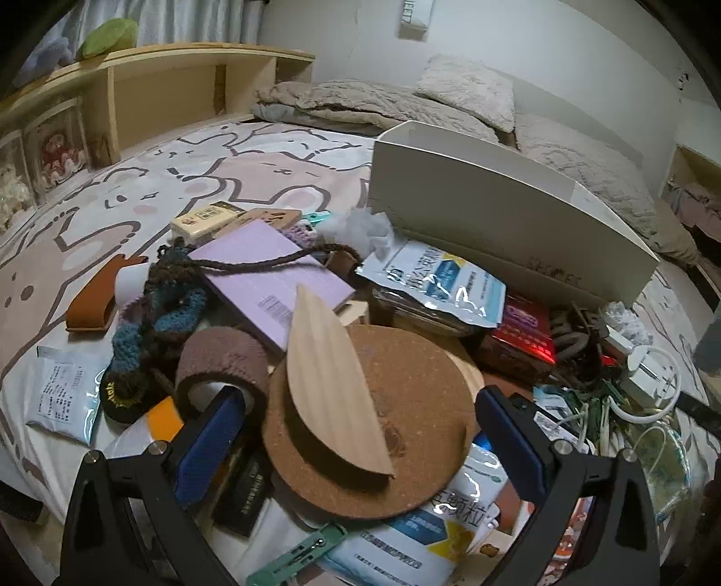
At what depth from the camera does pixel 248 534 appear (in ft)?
0.295

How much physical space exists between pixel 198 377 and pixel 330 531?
0.285 ft

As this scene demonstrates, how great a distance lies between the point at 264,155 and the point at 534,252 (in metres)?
0.535

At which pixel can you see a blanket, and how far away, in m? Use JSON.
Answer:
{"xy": [388, 104], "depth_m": 0.700}

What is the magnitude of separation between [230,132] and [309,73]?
748mm

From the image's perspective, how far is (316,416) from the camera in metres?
0.102

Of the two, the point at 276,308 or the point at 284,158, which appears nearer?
the point at 276,308

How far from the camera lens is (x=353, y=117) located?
0.718 metres

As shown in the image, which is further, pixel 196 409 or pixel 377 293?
pixel 377 293

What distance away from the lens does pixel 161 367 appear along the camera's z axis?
12.0 cm

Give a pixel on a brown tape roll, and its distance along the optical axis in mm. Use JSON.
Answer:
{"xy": [216, 365], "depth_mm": 96}

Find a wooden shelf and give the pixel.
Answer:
(149, 90)

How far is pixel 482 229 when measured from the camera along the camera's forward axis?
20.4 centimetres

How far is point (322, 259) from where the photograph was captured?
18.7cm

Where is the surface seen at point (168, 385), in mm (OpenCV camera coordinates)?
(-98, 39, 116)

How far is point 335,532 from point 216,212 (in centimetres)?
29.6

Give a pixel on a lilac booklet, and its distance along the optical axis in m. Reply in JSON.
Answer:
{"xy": [271, 275], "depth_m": 0.165}

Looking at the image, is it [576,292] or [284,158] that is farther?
[284,158]

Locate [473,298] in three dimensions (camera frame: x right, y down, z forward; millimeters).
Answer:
(77, -7, 172)

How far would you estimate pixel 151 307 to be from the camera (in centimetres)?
11.7

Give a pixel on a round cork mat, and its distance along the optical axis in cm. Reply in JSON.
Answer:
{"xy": [406, 406], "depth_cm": 12.3}

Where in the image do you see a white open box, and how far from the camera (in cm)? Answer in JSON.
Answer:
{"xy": [505, 226], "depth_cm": 19.5}

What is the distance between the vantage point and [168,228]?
265mm
